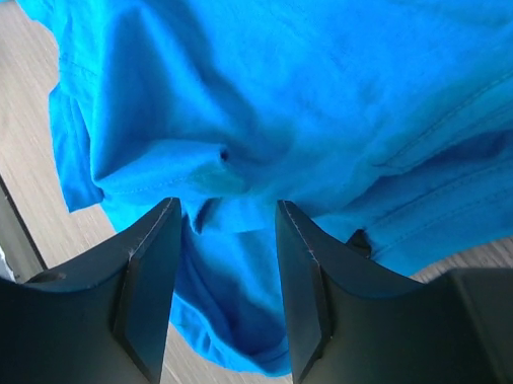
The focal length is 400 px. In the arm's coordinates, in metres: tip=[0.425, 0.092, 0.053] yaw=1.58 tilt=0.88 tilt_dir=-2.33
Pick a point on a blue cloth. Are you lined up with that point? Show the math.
Blue cloth: pixel (355, 70)
Spot straight below the gripper: (252, 197)
Error right in the image ≈ 0.034 m
Error up in the image ≈ 0.052 m
Image right, in the arm's axes = (cos(yaw), sin(yaw)) = (cos(1.58), sin(1.58)) = (-0.009, 1.000)
Image up, in the arm's axes = (-sin(yaw), cos(yaw)) = (-1.000, -0.009)
Move = error right × image right + error up × image up = 0.034 × (-0.009, 1.000) + 0.052 × (-1.000, -0.009) = (-0.052, 0.034) m
Target = tip + move = (0.425, 0.092) + (-0.052, 0.034) = (0.373, 0.126) m
Length of the move = √((-0.052)² + 0.034²) = 0.062 m
Lined up (within 0.02 m)? 0.062 ≥ 0.02, so no
